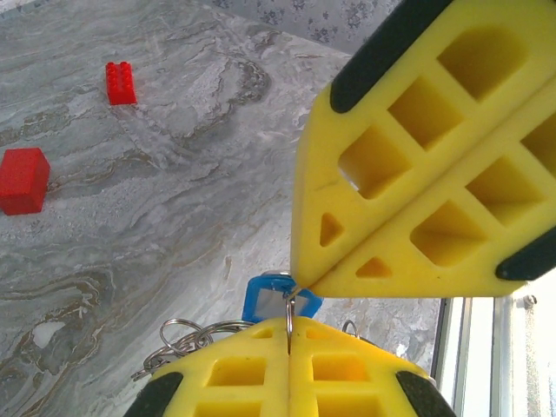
1. Exercise: find the lateral displacement from the fingertips to the blue key tag.
Left: 0.007 meters
2. How far in front of the end effector tip, along its axis, is the blue key tag?
a. 0.074 meters b. 0.031 meters c. 0.115 meters d. 0.048 meters
b. 0.031 meters
